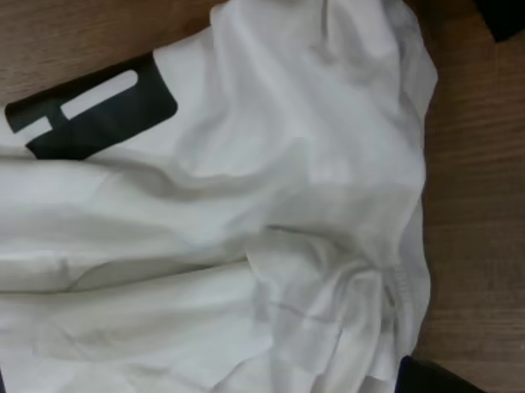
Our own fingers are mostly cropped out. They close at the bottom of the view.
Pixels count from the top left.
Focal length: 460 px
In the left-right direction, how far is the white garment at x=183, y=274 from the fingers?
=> For the white garment: 0.5 in to the left.
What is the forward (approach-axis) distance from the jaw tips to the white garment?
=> 4.6 in more.
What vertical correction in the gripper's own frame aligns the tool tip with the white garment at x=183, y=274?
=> It's 1.9 in down in the gripper's frame.
